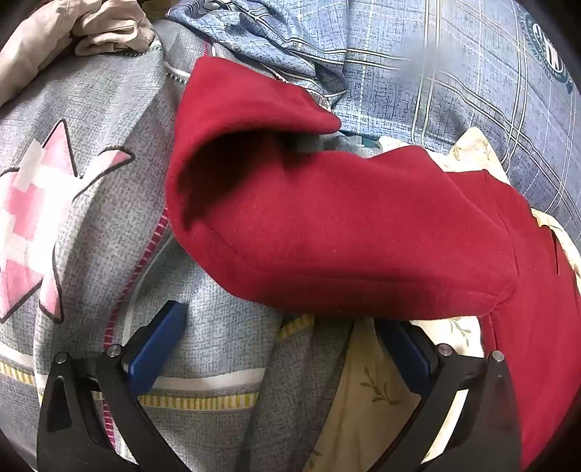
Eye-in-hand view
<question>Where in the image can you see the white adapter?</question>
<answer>Not found.</answer>
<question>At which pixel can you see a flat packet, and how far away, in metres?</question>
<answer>No flat packet visible.</answer>
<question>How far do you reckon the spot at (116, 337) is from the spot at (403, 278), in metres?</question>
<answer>0.123 m.</answer>
